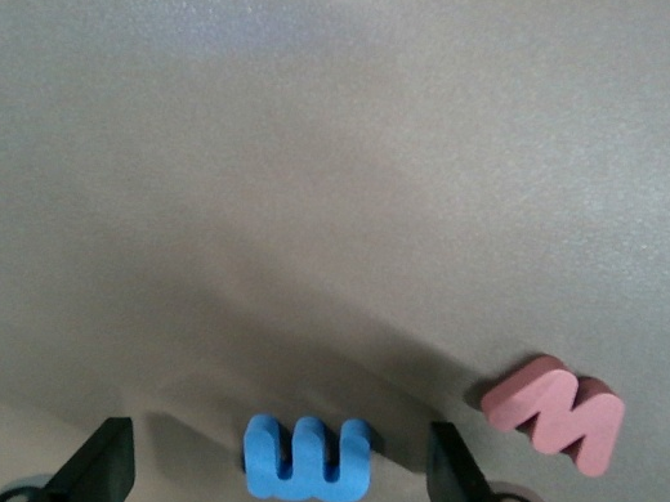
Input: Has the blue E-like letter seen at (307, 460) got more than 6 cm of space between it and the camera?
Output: Yes
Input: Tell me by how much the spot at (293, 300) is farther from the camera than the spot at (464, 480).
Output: 2.0 cm
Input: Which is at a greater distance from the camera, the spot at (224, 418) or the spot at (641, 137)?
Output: The spot at (224, 418)
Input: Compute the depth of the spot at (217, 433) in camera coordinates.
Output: 15.1 cm
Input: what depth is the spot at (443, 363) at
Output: 14.0 cm
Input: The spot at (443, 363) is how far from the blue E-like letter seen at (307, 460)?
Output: 4.8 cm
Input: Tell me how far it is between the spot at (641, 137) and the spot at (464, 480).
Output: 9.2 cm
